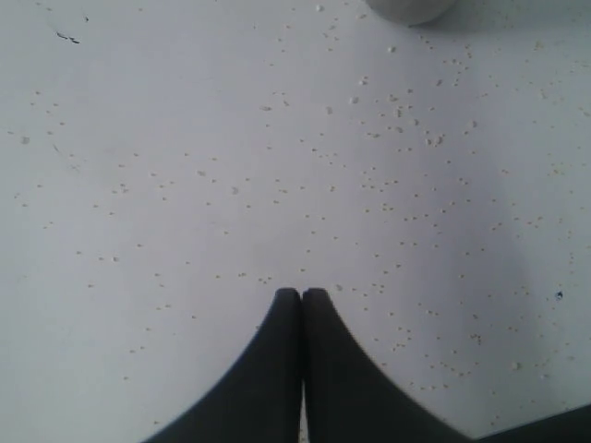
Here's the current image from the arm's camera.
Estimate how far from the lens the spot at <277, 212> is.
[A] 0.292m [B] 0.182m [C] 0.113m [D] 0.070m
A

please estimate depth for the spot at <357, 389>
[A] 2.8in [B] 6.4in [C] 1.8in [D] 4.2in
A

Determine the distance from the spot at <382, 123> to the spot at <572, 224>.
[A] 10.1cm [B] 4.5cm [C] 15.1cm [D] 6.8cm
C

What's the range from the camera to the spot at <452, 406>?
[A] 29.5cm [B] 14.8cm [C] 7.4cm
A

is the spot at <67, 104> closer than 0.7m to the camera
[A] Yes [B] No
A

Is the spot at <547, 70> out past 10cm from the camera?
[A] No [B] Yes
B

